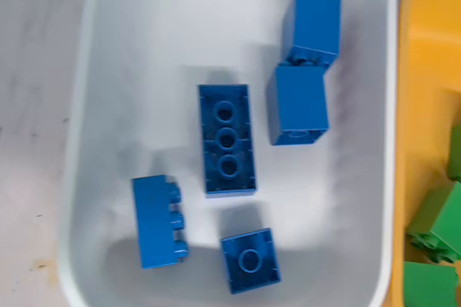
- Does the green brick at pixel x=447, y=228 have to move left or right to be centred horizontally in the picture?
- left
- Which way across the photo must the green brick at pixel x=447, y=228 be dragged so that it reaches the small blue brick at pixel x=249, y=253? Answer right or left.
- left
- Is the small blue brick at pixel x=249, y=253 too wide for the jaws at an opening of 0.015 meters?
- yes
